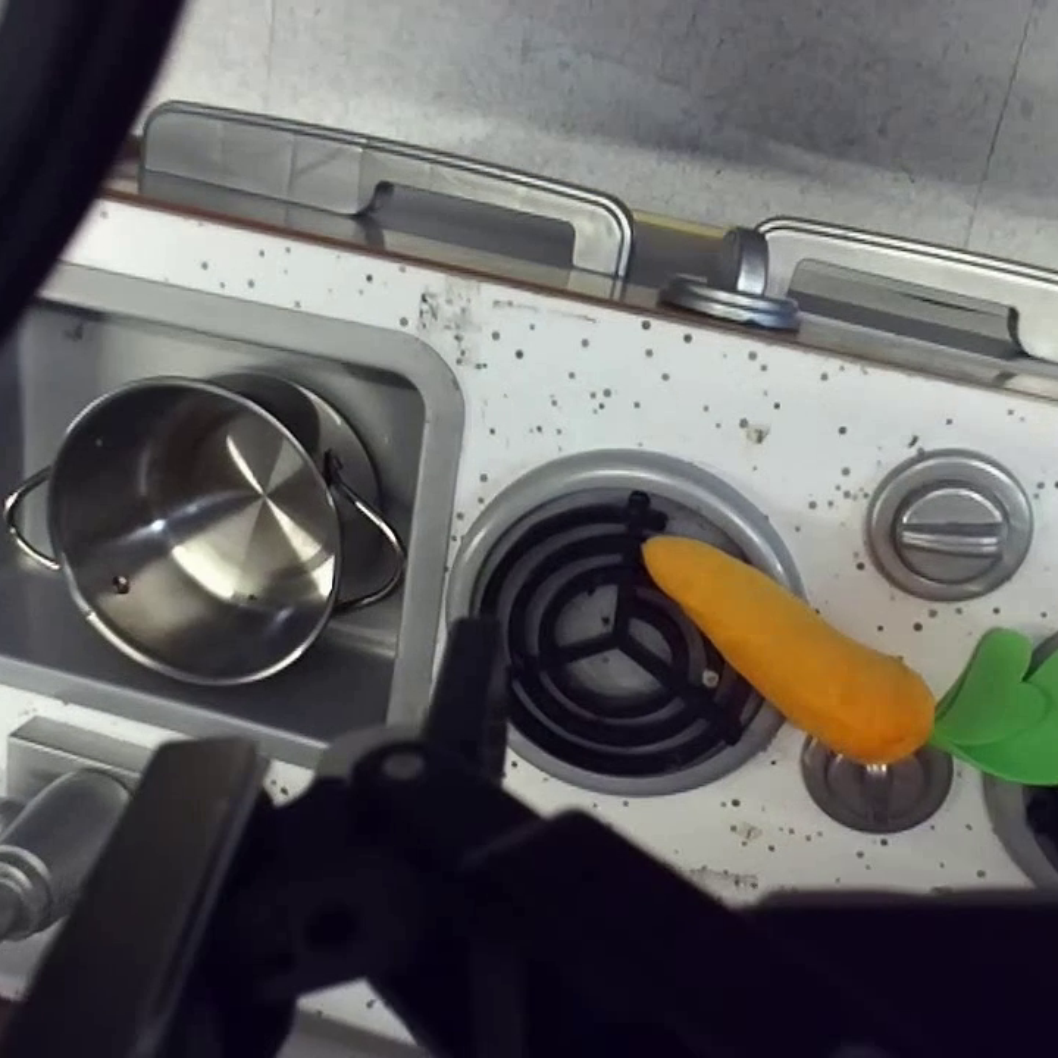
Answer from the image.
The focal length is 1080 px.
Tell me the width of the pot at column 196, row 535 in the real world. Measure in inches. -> Around 4.9 inches across.
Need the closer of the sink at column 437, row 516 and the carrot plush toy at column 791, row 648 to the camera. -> The carrot plush toy is the nearer one.
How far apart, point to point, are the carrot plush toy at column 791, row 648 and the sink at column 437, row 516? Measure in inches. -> It comes to 5.7 inches.
